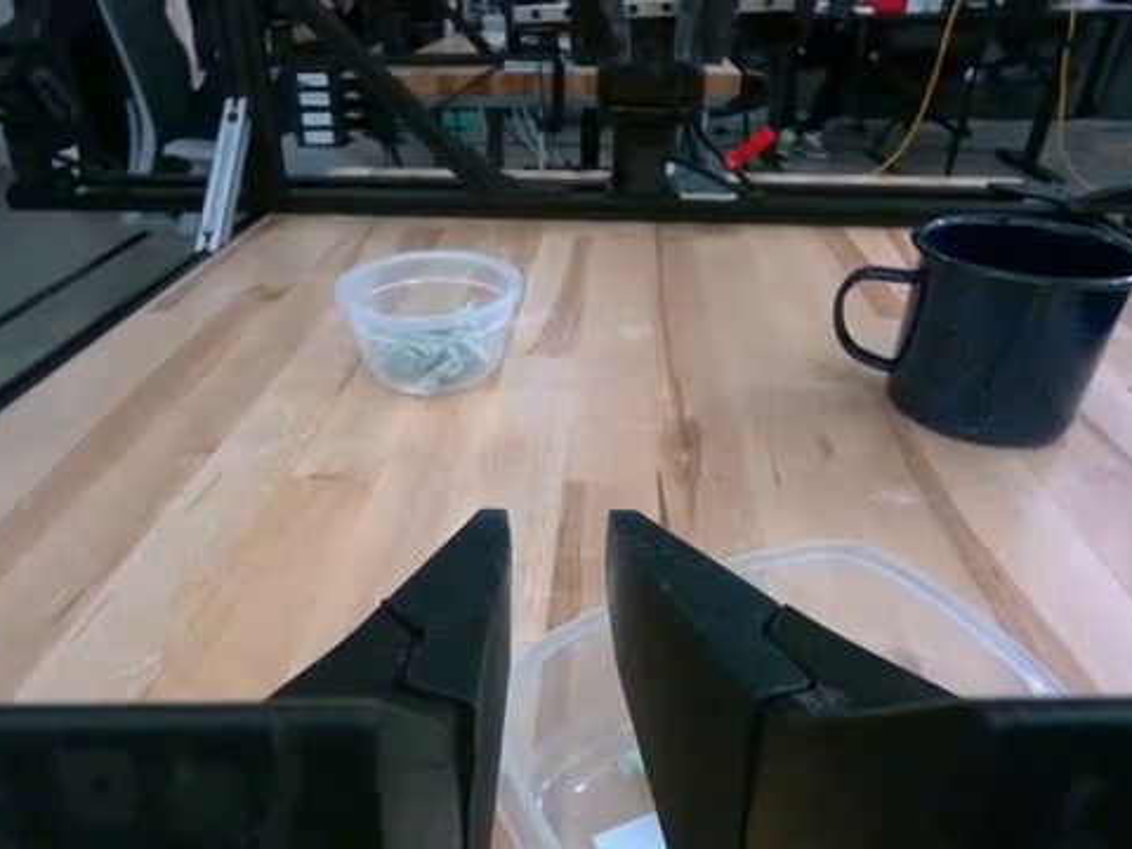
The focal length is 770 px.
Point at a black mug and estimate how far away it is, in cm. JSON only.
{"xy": [1019, 281], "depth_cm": 34.6}
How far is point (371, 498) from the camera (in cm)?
36.6
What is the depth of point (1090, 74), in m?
3.735
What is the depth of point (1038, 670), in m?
0.268
